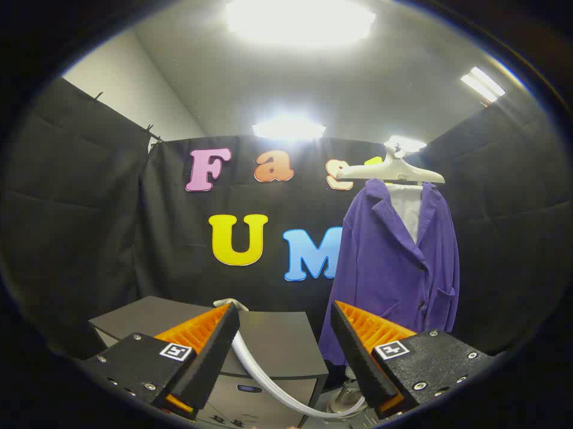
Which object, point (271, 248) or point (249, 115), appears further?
point (249, 115)

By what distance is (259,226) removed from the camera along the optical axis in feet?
3.340

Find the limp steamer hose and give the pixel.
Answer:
(263,378)

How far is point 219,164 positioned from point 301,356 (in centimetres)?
112.2

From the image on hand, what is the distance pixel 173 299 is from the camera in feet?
2.743

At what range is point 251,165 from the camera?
1.116m

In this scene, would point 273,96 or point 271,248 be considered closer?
point 271,248

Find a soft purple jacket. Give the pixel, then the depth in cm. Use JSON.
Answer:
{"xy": [394, 268], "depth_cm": 42.3}

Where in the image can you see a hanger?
(391, 173)

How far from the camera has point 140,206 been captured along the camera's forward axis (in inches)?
36.03

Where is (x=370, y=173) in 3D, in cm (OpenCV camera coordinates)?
(24.7, -14.1, 52.6)

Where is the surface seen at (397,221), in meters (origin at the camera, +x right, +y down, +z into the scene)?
(0.282, 0.017, 0.440)

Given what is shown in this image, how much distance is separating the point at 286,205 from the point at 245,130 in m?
2.372

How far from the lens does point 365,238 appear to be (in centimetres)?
45.2

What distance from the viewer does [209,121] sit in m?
2.365

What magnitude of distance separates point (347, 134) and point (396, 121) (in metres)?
0.891

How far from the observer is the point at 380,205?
0.450m

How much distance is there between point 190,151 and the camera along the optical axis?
3.533ft

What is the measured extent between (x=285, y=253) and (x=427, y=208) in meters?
0.715

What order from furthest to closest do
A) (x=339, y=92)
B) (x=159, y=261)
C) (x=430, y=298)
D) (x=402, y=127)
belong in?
(x=402, y=127) > (x=339, y=92) > (x=159, y=261) > (x=430, y=298)
